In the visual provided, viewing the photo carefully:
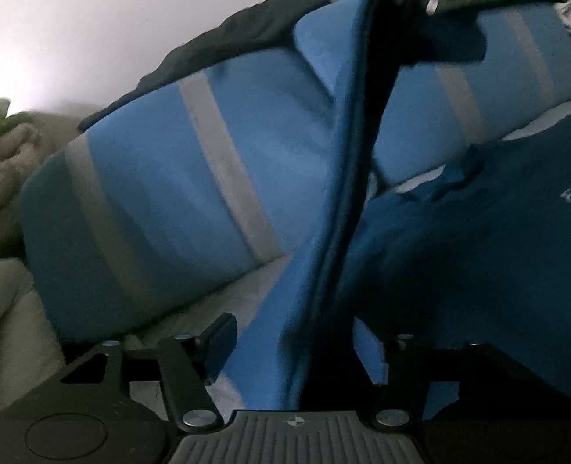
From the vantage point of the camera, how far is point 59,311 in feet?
1.398

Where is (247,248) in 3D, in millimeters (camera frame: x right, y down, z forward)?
(-54, 24, 470)

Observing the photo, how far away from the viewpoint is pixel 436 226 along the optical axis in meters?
0.342

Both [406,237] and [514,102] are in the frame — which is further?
[514,102]

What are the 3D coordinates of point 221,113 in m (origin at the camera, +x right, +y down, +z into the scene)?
(-0.090, -0.166, 0.438)

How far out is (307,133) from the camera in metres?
0.442

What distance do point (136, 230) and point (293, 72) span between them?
1.062 ft

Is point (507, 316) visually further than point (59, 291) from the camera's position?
No

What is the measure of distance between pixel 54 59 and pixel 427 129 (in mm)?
894

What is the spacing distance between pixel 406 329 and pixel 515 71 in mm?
494

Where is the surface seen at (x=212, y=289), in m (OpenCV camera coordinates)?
(-0.112, 0.088, 0.492)

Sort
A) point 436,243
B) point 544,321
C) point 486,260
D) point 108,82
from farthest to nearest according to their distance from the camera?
1. point 108,82
2. point 436,243
3. point 486,260
4. point 544,321

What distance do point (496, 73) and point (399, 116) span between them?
20.6 centimetres

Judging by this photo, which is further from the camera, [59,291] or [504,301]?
[59,291]

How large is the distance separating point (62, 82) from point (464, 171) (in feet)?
3.022

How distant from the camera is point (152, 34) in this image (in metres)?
0.647

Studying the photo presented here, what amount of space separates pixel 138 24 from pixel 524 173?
84.4 cm

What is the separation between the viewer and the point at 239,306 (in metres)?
0.431

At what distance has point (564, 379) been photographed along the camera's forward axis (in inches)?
5.49

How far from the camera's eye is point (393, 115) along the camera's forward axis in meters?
0.446

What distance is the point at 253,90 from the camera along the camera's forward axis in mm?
441

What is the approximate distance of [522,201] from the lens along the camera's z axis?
0.310 meters

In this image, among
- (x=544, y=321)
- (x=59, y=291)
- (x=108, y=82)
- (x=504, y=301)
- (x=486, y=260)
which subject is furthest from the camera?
(x=108, y=82)
